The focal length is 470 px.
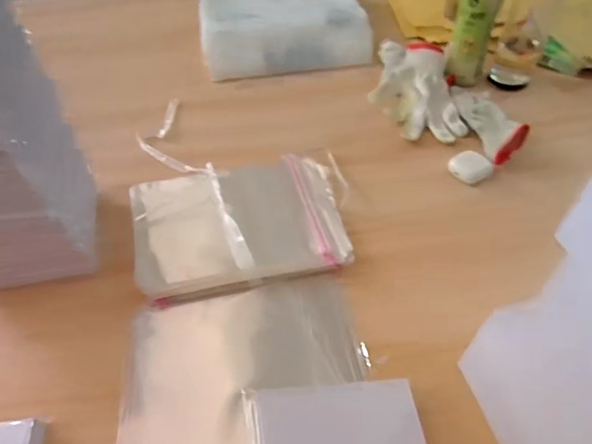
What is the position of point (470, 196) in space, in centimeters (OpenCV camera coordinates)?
(24.5, -3.4, 70.6)

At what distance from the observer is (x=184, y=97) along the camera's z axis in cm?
82.8

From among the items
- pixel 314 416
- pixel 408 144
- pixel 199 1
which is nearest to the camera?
pixel 314 416

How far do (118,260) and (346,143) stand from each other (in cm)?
38.2

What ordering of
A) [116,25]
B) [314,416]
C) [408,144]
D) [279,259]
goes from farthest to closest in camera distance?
1. [116,25]
2. [408,144]
3. [279,259]
4. [314,416]

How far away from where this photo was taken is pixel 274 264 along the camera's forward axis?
554 mm

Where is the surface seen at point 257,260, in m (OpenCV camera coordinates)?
(-0.046, 0.047, 0.557)

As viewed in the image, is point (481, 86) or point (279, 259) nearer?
point (279, 259)

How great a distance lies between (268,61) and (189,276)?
482mm

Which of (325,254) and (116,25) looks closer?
(325,254)

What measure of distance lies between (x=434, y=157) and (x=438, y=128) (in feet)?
0.181

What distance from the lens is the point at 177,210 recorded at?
58.9cm

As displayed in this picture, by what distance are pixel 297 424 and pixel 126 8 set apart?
0.802 meters

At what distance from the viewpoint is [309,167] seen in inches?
27.08

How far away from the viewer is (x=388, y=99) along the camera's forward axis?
0.784 m

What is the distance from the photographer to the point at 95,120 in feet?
2.333

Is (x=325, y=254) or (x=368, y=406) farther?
(x=325, y=254)

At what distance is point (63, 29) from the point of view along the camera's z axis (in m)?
0.767

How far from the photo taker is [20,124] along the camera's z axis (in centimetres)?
44.8

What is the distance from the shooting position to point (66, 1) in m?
0.812

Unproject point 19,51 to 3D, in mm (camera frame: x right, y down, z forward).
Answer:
(-278, -171, 463)

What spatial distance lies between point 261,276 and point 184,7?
2.106 feet

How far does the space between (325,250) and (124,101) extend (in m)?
0.435
